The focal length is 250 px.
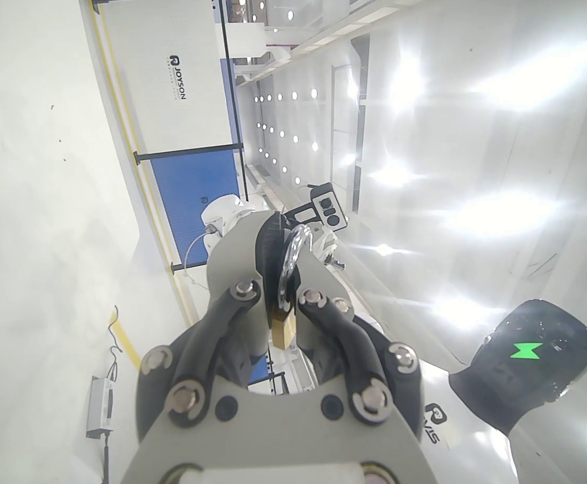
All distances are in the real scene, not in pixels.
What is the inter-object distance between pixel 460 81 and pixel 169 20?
17.875 feet

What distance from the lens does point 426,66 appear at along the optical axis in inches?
209.41

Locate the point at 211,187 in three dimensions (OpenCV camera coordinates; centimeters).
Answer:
(-102.7, -67.6, 309.3)

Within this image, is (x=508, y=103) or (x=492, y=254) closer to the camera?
(x=508, y=103)

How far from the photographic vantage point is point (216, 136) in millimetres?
2796

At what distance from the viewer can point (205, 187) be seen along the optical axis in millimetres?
3077

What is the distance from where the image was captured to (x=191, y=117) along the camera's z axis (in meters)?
2.629

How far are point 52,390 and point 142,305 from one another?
2.322m

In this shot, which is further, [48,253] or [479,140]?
[479,140]

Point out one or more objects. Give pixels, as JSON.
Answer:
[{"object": "steel shackle", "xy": [293, 253]}]

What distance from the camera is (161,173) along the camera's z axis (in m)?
2.855

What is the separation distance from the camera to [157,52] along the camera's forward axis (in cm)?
226.4

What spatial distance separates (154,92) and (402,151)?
226.67 inches

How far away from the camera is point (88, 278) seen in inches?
14.17

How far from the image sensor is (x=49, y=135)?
30.2 centimetres

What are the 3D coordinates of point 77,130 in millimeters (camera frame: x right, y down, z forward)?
(-352, -181, 379)

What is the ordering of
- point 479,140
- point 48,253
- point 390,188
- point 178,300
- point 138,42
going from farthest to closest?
1. point 390,188
2. point 479,140
3. point 178,300
4. point 138,42
5. point 48,253

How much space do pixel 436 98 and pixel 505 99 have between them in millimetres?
1338
